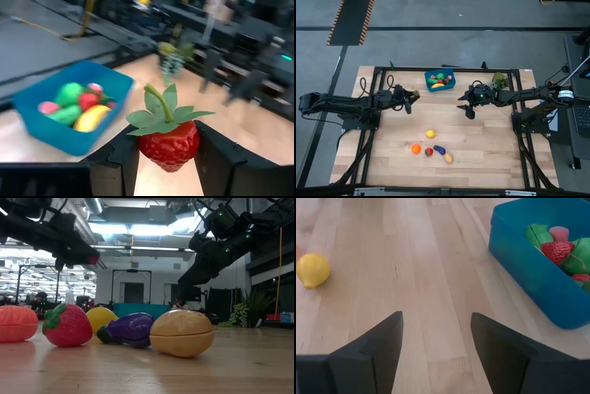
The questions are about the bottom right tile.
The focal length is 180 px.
**Question:** Please give the horizontal and the vertical move that line up the jaws with the tupperware @ column 541, row 274. Answer in millimeters. Format: JSON Positive means right and down.
**Answer:** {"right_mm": 133, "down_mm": -5}

**Question:** How far does the TCP still need to travel forward to reach the level of the tupperware @ column 541, row 274 (millimeters)? Format: JSON
**Answer:** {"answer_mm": 109}

